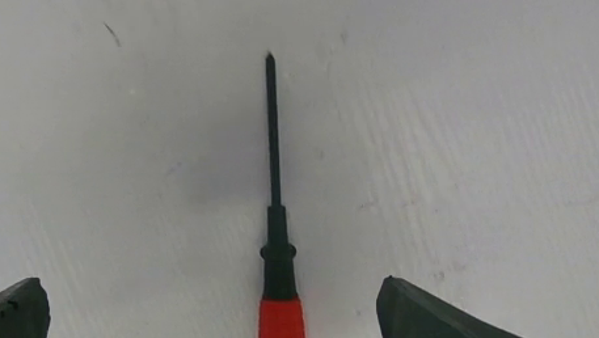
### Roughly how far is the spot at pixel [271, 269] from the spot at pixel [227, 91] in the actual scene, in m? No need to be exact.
0.08 m

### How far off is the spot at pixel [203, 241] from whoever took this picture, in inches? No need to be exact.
10 in

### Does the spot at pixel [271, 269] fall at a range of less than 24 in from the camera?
yes

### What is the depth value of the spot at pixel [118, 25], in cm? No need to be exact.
26 cm

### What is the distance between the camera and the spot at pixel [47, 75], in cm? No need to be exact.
26 cm

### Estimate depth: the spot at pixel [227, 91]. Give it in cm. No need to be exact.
26 cm

